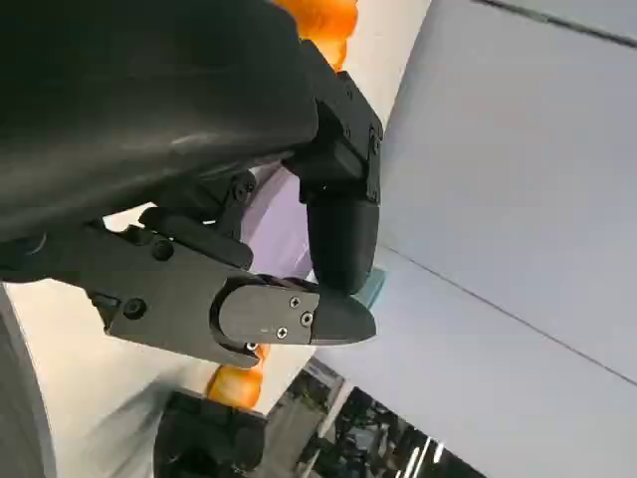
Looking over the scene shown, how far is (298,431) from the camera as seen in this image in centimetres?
217.2

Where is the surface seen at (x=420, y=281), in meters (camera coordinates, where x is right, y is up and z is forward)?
(0.164, -0.070, 0.668)

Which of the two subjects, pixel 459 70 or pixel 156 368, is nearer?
pixel 156 368

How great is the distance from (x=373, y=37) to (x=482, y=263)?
1.214 feet

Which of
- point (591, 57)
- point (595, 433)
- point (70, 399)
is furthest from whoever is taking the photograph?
point (595, 433)

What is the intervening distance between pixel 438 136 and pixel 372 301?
0.252 m

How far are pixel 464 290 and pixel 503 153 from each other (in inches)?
8.93

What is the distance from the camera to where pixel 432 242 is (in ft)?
2.063

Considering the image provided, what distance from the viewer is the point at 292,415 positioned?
2166 mm

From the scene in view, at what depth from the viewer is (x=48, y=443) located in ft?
0.856

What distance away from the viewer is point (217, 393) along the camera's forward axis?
46.0 cm

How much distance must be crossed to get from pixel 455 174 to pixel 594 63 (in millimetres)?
203

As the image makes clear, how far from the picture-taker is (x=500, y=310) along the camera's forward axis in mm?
616

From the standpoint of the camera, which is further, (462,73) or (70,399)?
(462,73)

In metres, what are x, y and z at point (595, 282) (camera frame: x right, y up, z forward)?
(0.370, -0.057, 0.529)

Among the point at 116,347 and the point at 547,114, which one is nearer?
the point at 116,347

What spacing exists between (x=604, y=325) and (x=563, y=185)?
0.702 feet

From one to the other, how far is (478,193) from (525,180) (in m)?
0.063

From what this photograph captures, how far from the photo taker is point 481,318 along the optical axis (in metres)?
0.636

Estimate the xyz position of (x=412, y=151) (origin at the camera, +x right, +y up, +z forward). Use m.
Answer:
(0.132, 0.133, 0.585)

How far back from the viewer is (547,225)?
531 millimetres

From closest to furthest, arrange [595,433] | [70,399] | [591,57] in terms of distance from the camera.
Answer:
[70,399], [591,57], [595,433]

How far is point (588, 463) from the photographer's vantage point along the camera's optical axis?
2.064ft
